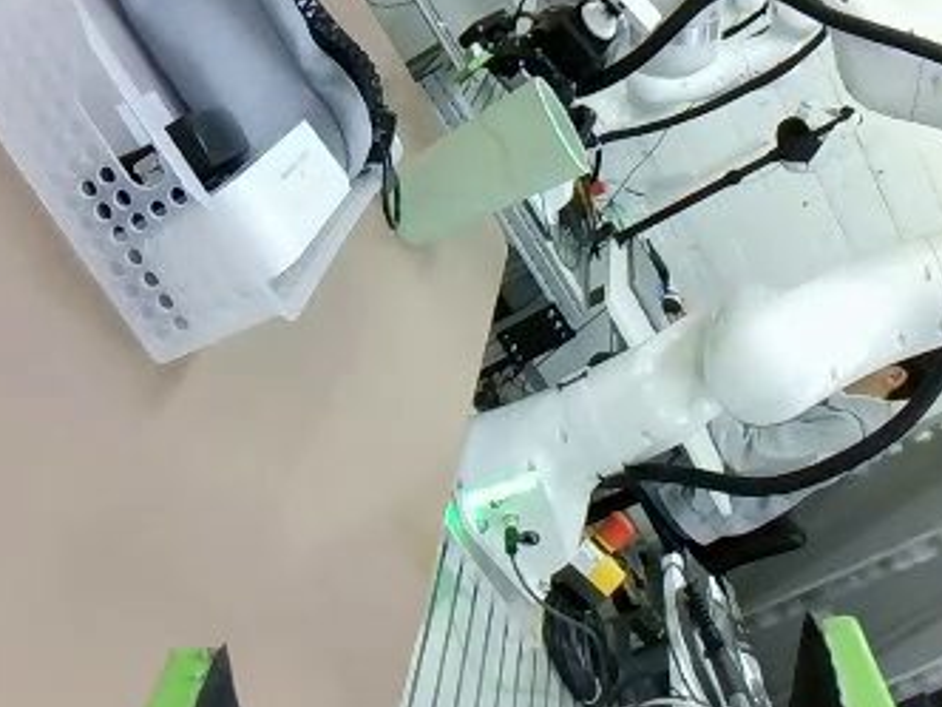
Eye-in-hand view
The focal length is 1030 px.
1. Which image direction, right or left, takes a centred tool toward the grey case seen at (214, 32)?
Left
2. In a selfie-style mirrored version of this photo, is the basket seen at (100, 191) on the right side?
Yes
